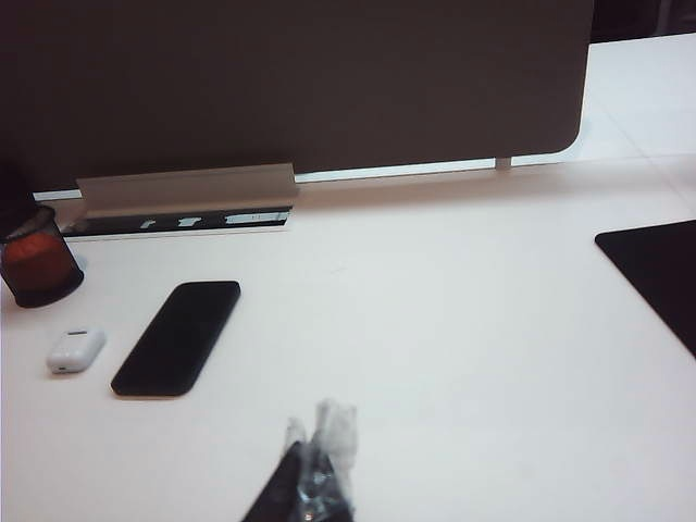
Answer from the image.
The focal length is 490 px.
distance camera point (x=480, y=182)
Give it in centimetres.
around 73.9 centimetres

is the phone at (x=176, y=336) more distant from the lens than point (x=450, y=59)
no

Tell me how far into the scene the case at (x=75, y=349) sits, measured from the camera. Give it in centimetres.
around 51.2 centimetres

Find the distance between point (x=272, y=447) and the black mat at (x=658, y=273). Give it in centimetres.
around 40.9 centimetres

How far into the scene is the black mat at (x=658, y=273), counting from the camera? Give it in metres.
around 0.500 metres

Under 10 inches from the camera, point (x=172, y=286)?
no

